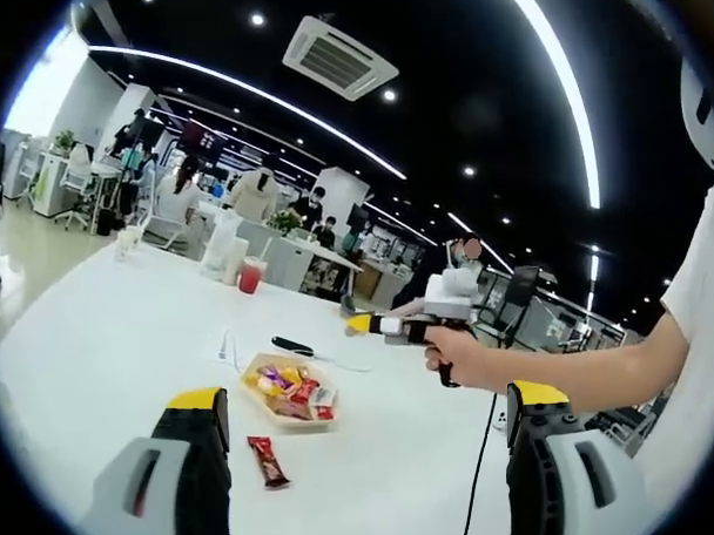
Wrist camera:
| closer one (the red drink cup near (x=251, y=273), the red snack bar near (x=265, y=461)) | the red snack bar |
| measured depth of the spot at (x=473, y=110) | 218 centimetres |
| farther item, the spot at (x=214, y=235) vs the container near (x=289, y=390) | the spot at (x=214, y=235) |
